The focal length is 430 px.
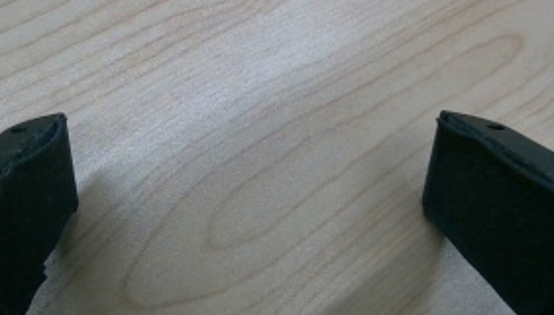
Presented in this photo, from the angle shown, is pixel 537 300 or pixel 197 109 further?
pixel 197 109

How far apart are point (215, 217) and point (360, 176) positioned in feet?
0.119

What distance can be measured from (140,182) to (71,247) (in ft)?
0.069

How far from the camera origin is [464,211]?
0.271 ft

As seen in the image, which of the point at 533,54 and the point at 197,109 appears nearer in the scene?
the point at 197,109

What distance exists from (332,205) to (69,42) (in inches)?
3.23

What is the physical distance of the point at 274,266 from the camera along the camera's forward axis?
9.5cm

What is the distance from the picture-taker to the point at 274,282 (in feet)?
0.308

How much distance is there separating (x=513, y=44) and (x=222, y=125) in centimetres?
8.6

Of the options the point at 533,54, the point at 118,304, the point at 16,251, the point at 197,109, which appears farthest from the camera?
the point at 533,54

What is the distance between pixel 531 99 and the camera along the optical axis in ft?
0.399

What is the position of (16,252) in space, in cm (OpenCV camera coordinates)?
(-4.3, 1.6, 6.5)

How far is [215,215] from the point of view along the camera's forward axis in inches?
3.84

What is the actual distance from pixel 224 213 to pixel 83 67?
0.180 feet

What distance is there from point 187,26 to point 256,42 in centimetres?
2.0

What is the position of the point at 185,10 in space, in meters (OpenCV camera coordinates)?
(-0.026, -0.042, 0.119)

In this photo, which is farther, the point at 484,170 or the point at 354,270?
the point at 354,270

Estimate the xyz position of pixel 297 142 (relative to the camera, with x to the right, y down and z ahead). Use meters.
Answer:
(0.005, -0.004, 0.107)

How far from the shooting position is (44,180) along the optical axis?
74 mm

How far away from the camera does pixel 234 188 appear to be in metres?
0.101

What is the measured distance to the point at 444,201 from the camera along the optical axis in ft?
0.291

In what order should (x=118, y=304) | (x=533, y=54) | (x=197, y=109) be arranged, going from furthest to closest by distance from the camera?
(x=533, y=54), (x=197, y=109), (x=118, y=304)

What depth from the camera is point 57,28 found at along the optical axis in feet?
0.366
